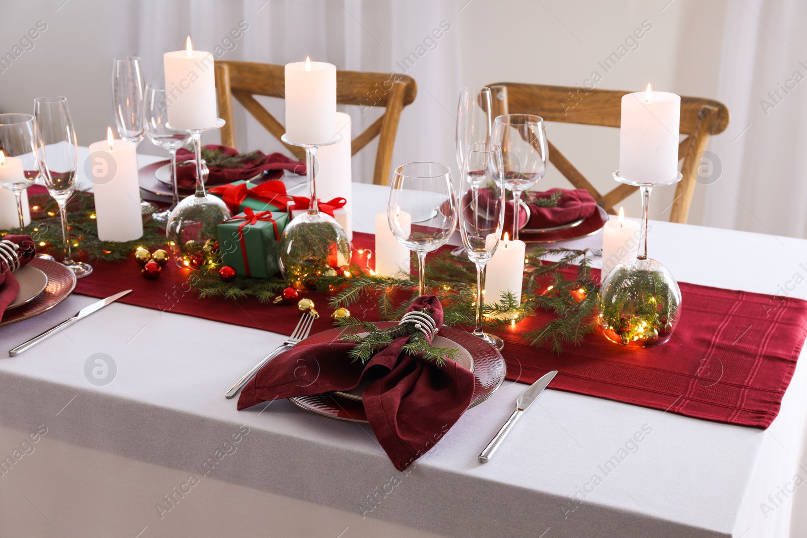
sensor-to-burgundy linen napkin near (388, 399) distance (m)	1.18
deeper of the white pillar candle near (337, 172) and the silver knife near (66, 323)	white pillar candle
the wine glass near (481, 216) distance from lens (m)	1.29
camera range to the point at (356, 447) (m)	1.18
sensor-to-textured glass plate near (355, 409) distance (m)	1.20
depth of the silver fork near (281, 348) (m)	1.36
